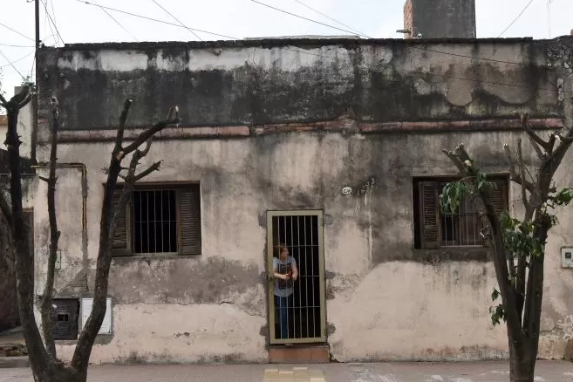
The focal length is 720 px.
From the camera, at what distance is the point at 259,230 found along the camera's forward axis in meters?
11.2

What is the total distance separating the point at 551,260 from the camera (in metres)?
11.2

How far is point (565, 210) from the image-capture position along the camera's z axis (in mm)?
11262

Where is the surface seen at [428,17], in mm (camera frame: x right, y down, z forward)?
(2639, -3214, 13428)

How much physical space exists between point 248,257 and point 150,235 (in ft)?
5.35

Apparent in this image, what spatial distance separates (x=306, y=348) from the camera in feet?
36.5

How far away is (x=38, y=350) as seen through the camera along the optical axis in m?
8.05

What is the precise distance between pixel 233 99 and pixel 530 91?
4.72 metres

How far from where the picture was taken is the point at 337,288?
36.6 feet

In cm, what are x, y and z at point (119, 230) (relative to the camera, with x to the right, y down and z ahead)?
(-263, 62, 1132)

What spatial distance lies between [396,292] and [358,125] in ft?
8.77

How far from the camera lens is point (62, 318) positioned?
11285mm

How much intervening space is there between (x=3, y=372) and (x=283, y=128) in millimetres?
5597

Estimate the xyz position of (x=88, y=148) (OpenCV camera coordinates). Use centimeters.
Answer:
(-312, -67, 1134)

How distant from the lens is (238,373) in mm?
10293

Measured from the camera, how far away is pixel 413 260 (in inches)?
440

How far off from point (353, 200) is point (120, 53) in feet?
14.3

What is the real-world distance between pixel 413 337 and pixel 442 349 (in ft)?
1.59
